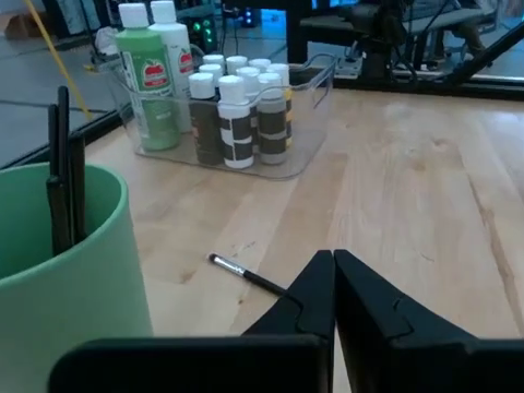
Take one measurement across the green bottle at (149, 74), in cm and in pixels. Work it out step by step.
Real size: about 4.7 cm
Opposite edges: (127, 80), (168, 70)
Size in pixels = sqrt((168 - 127)^2 + (80 - 70)^2) = 42 px
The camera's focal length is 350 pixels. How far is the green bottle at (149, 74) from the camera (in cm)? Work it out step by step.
Depth = focal length * real size / size in pixels = 350 * 4.7 / 42 = 39.2 cm
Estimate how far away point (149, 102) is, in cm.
40.0
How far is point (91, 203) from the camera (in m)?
0.170
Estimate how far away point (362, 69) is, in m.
0.674
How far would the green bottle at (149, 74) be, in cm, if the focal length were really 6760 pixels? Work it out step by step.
Depth = focal length * real size / size in pixels = 6760 * 4.7 / 42 = 756.5 cm
